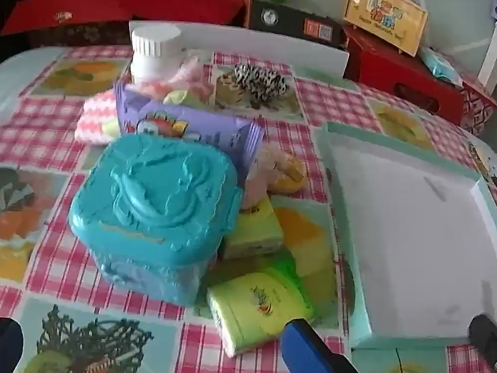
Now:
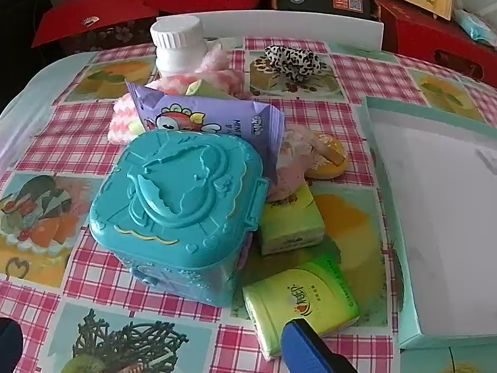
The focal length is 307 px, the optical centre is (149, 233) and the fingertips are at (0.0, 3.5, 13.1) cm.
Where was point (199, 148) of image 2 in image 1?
[182, 155]
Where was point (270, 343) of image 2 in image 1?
[234, 341]
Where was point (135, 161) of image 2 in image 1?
[118, 161]
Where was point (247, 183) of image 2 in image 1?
[226, 191]
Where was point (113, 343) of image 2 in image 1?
[78, 340]
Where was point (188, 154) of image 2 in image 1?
[171, 159]
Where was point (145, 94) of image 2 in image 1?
[131, 97]
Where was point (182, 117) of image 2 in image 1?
[165, 124]
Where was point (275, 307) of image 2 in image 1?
[239, 308]
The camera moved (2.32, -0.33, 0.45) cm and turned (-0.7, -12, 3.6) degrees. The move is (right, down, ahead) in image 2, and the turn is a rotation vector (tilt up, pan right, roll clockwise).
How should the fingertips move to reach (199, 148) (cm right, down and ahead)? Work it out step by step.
Match in image 1: (182, 155)
Lens distortion: small
Corrected for the turn = (182, 155) rotated by (0.7, 12, -3.6) degrees = (244, 143)
Shift in x = 244 − 199 = 45 px
Pixels from centre = 244 − 149 = 95 px
Depth = (focal length × move right − pixels from centre × move ahead) / shift = (307 × 2.32 − 95 × 0.45) / 45 = (712.24 − 42.75) / 45 = 669.49 / 45 = 14.9 cm
Right of the camera ≈ 2.5 cm
Down from the camera ≈ -4.3 cm
Offset = (right, down, depth) − fingertips = (2.5, -4.3, 14.9) − (0.0, 3.5, 13.1) = (2.5, -7.8, 1.8) cm
Between the fingers? no
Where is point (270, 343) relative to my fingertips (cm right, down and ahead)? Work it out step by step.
Match in image 1: (234, 341)
Lens distortion: too large to triangulate
Estimated depth ≈ 15.1 cm
Right of the camera ≈ 6.6 cm
Down from the camera ≈ 6.0 cm
Offset = (right, down, depth) − fingertips = (6.6, 6.0, 15.1) − (0.0, 3.5, 13.1) = (6.6, 2.5, 2.0) cm
Between the fingers? no
